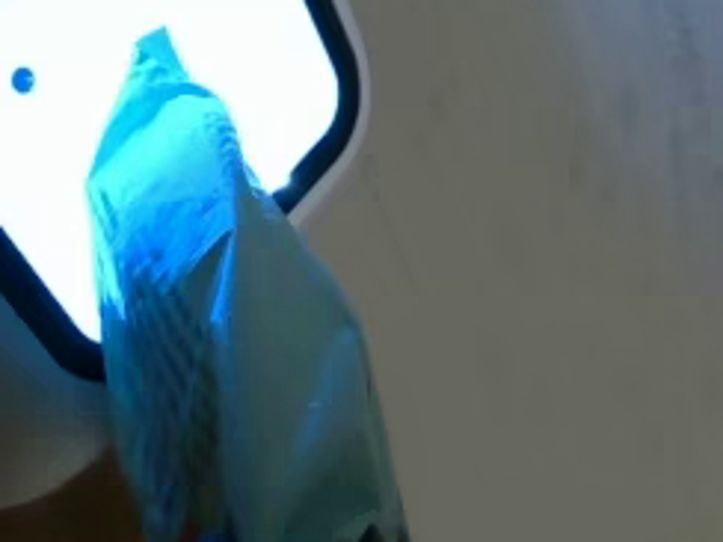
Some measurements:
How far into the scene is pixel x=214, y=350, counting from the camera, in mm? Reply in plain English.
From the viewpoint of this photo, pixel x=214, y=350 is 96 mm away.

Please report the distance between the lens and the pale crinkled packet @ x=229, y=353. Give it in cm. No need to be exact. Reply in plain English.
The camera sees the pale crinkled packet @ x=229, y=353 at a depth of 9 cm.

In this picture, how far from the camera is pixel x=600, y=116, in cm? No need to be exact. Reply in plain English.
Pixel x=600, y=116 lies at roughly 23 cm from the camera.

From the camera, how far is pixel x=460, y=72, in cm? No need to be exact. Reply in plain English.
From where the picture was taken, pixel x=460, y=72 is about 24 cm away.

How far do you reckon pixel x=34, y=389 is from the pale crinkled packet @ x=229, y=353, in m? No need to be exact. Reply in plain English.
A straight line from pixel x=34, y=389 to the pale crinkled packet @ x=229, y=353 would be 0.07 m long.

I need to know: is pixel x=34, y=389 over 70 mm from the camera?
yes

